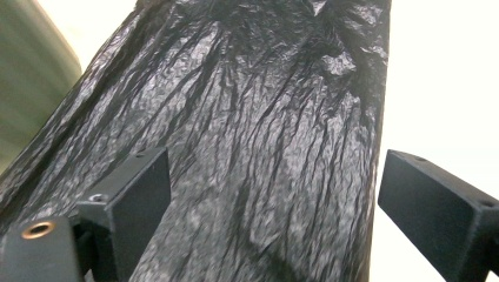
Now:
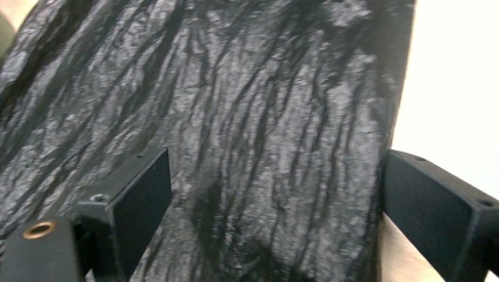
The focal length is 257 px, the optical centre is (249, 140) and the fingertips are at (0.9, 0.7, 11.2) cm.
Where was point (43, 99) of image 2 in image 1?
[105, 115]
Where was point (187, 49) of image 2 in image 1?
[221, 83]
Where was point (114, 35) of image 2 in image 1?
[163, 69]
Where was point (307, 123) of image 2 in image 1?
[313, 142]
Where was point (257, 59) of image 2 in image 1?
[273, 93]
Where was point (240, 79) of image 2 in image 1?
[261, 107]
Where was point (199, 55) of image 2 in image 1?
[230, 88]
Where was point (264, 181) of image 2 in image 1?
[281, 180]
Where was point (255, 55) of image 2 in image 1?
[272, 90]
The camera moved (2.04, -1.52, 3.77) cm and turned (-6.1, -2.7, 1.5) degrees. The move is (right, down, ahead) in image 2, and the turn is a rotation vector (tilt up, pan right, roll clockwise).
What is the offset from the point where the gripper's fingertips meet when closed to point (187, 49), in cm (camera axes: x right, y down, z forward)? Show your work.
In image 1: (221, 83)
Lens distortion: small
With the camera's turn undone = (221, 83) rotated by (6.1, 2.7, -1.5) degrees = (231, 54)
Parallax in x = 231 - 187 = 44 px
Pixels from centre = 231 - 249 = -18 px
Depth = (focal length · move right - pixels from centre · move ahead) / parallax = (257 · 2.04 - (-18) · 3.77) / 44 = (524.28 - (-67.86)) / 44 = 592.14 / 44 = 13.5 cm
Right of the camera = (x - centre x) · depth / focal length = (187 - 249) · 13.5 / 257 = -3.3 cm
Down from the camera = (y - centre y) · depth / focal length = (49 - 140) · 13.5 / 257 = -4.8 cm
From the fingertips = (right, down, depth) - fingertips = (-3.3, -4.8, 13.5) - (0.9, 0.7, 11.2) = (-4.2, -5.5, 2.3) cm
Between the fingers? no
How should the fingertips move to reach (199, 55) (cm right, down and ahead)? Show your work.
In image 1: (230, 88)
Lens distortion: small
With the camera's turn undone = (230, 88) rotated by (6.1, 2.7, -1.5) degrees = (240, 59)
Parallax in x = 240 - 199 = 41 px
Pixels from centre = 240 - 249 = -9 px
Depth = (focal length · move right - pixels from centre · move ahead) / parallax = (257 · 2.04 - (-9) · 3.77) / 41 = (524.28 - (-33.93)) / 41 = 558.21 / 41 = 13.6 cm
Right of the camera = (x - centre x) · depth / focal length = (199 - 249) · 13.6 / 257 = -2.6 cm
Down from the camera = (y - centre y) · depth / focal length = (55 - 140) · 13.6 / 257 = -4.5 cm
From the fingertips = (right, down, depth) - fingertips = (-2.6, -4.5, 13.6) - (0.9, 0.7, 11.2) = (-3.5, -5.2, 2.4) cm
Between the fingers? no
